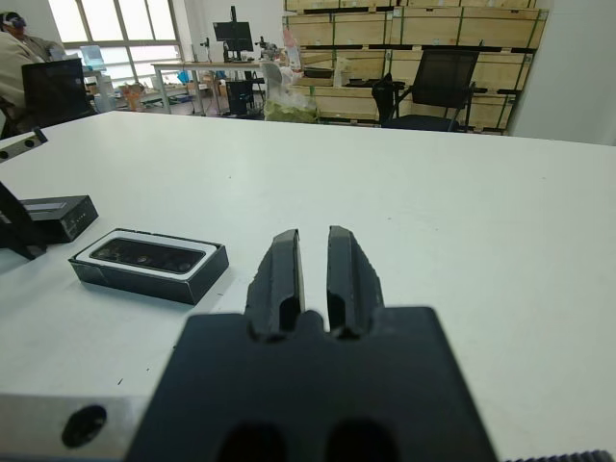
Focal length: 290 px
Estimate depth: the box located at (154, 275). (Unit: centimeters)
Around 19.7 centimeters.
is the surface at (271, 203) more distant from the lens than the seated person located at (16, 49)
No
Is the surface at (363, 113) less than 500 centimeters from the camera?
Yes
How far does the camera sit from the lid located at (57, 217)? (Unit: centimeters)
I'd say 26.2 centimeters.
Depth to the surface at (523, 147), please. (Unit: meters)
That's 0.509 meters.
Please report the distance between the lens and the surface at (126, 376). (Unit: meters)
Close to 0.157 meters.
